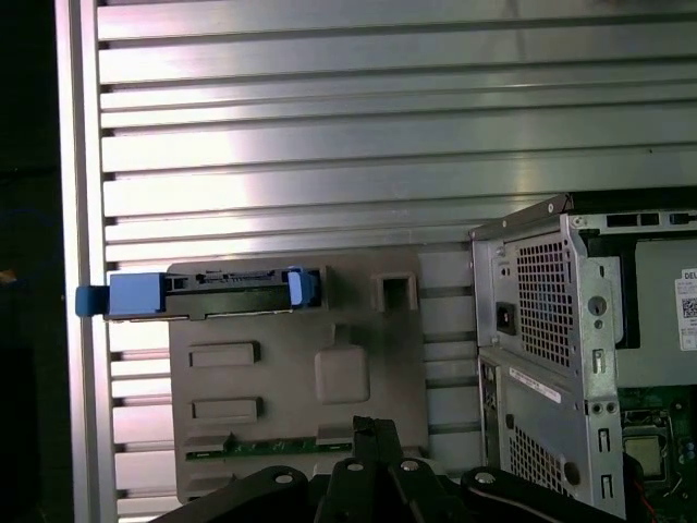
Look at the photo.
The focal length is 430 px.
the depth at the holder at pixel (349, 376)? No need to be exact. Answer in a sentence.
The estimated depth of the holder at pixel (349, 376) from the camera is 233 mm.

how far away is pixel (606, 104) from the camera in this shot
No need to be exact. Answer in a sentence.
In camera coordinates, pixel (606, 104) has a depth of 389 mm.

Say which is more distant from the camera: pixel (21, 248) or pixel (309, 398). Answer in a sentence.
Of pixel (21, 248) and pixel (309, 398), the one sitting further away is pixel (21, 248).

If I'm looking through this camera, how far away is pixel (378, 215)? No need to be exact. Answer in a sentence.
From the viewpoint of this photo, pixel (378, 215) is 383 mm away.

Is pixel (96, 341) at less than 620 mm from the camera? True or false?
true

